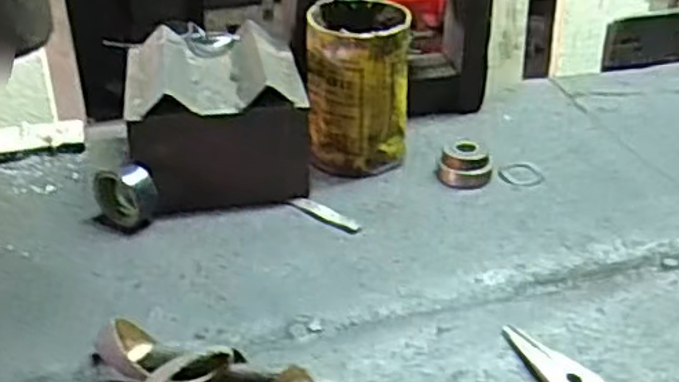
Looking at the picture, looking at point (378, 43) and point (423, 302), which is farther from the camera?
point (378, 43)

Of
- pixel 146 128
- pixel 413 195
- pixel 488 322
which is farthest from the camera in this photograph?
pixel 413 195

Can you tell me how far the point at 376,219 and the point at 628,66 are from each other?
37.5 cm

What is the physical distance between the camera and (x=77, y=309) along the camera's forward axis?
0.474 metres

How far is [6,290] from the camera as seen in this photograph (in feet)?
1.618

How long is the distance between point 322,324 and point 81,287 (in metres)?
0.150

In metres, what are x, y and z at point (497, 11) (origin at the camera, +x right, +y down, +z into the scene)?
(0.235, -0.266, 1.197)

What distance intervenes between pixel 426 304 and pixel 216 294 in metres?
0.125

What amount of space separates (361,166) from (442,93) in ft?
0.406

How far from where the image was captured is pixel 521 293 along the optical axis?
49.1cm

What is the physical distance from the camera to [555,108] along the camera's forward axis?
0.712 metres

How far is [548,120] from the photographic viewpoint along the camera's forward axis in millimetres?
689

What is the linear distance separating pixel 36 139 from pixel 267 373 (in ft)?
1.067

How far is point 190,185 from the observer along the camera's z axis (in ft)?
1.803

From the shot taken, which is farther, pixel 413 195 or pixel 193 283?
pixel 413 195

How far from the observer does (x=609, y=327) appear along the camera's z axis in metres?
0.460

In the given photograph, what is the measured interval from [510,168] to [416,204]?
9.1 cm

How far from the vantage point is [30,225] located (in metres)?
0.551

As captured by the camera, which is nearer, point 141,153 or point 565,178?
point 141,153

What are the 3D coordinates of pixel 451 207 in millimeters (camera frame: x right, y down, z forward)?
(78, 12, 568)

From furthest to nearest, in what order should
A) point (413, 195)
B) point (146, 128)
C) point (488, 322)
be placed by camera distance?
point (413, 195)
point (146, 128)
point (488, 322)

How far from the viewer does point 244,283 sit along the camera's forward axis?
494mm

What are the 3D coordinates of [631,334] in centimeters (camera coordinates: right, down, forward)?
(16.5, 8.1, 45.5)
